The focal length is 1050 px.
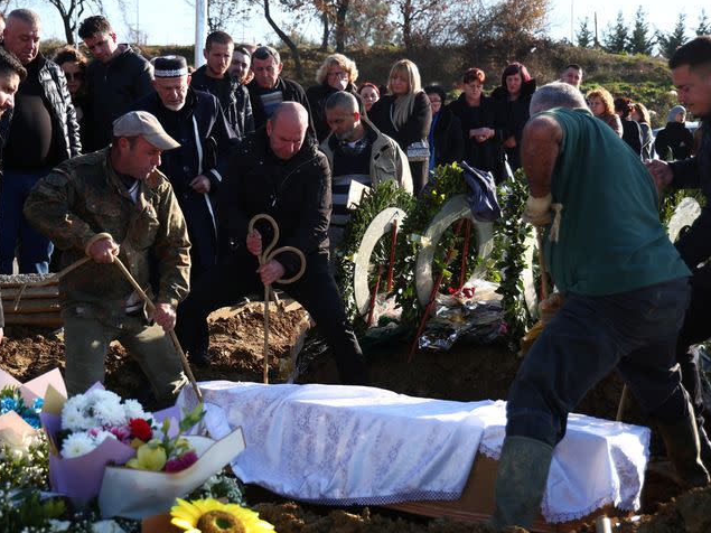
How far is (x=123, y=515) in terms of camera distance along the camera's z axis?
2.95 m

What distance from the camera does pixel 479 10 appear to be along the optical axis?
41.9 metres

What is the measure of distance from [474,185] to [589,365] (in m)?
3.84

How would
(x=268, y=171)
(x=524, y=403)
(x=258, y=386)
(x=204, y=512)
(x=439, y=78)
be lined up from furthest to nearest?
1. (x=439, y=78)
2. (x=268, y=171)
3. (x=258, y=386)
4. (x=524, y=403)
5. (x=204, y=512)

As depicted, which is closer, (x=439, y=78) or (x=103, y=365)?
(x=103, y=365)

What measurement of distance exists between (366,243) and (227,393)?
2583 millimetres

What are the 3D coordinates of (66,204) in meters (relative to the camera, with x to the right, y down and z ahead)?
(-1.52, -0.33, 5.52)

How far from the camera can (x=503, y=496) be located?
4031 millimetres

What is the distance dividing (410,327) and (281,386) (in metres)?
2.50

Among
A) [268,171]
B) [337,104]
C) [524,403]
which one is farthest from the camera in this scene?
[337,104]

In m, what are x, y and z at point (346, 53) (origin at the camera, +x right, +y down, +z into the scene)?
(-0.34, -8.12, 40.23)

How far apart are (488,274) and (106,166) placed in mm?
3595

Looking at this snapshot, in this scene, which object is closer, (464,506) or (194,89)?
(464,506)

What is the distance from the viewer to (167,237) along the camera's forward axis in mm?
5831

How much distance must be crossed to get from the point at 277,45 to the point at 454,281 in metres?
34.5

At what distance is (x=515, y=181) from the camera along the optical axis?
7940 millimetres

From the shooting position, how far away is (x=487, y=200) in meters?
7.87

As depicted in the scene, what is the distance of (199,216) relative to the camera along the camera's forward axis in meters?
8.05

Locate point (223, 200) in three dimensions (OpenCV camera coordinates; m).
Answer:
(-0.88, -0.44, 7.03)

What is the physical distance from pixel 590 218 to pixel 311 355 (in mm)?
3953

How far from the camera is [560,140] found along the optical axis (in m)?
4.31

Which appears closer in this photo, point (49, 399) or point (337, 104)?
point (49, 399)

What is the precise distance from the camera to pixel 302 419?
17.8 ft
